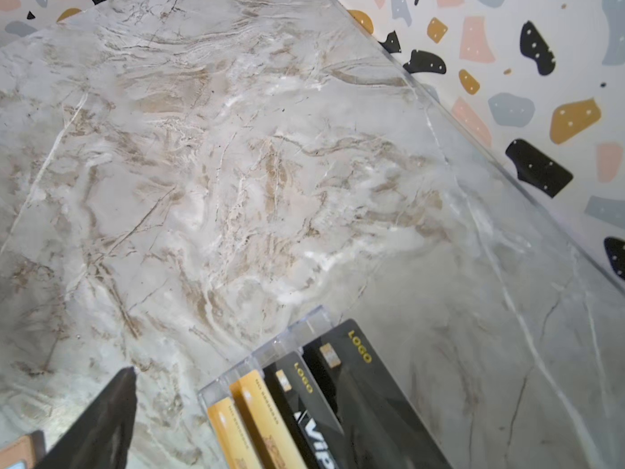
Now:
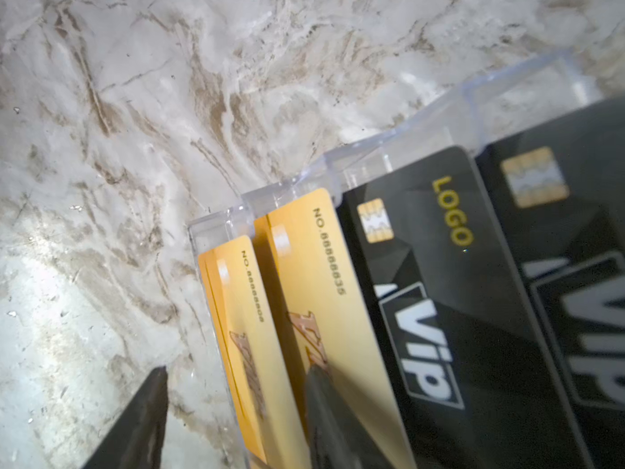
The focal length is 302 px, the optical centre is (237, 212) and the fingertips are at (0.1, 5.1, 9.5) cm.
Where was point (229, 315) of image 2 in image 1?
[232, 448]
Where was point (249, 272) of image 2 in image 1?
[234, 418]
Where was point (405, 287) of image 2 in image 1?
[303, 413]
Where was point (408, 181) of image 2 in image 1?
[287, 363]
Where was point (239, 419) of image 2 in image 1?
out of view
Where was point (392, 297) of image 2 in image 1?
[301, 419]
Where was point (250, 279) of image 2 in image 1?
[236, 422]
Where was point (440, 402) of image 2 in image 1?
out of view
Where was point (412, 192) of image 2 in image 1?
[290, 368]
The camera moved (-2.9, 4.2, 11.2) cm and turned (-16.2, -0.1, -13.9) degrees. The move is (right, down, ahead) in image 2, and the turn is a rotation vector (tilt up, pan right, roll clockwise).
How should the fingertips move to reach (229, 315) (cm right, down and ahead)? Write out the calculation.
In image 1: (232, 448)
Lens distortion: small, but non-square pixels can throw off triangulation
Depth ≈ 13.0 cm
Right of the camera ≈ -0.3 cm
Down from the camera ≈ 4.2 cm
Offset = (right, down, depth) - fingertips = (-0.3, 4.2, 13.0) - (0.1, 5.1, 9.5) = (-0.4, -0.9, 3.5) cm
Is that point where the fingertips would close? no
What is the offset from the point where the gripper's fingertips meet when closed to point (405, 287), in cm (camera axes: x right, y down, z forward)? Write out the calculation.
In image 1: (303, 413)
Lens distortion: small
With the camera's turn undone = (303, 413) rotated by (16.2, 0.1, 13.9) degrees = (261, 316)
Disparity in x = 261 - 405 = -144 px
Pixels from centre = 261 - 237 = 24 px
Depth = (focal length × move right - pixels from centre × move ahead) / disparity = (302 × (-2.9) - 24 × 11.2) / (-144) = (-875.8 - 268.8) / (-144) = -1144.6 / (-144) = 7.9 cm
Right of the camera ≈ 4.4 cm
Down from the camera ≈ 1.8 cm
Offset = (right, down, depth) - fingertips = (4.4, 1.8, 7.9) - (0.1, 5.1, 9.5) = (4.3, -3.3, -1.6) cm
Is that point where the fingertips would close? no
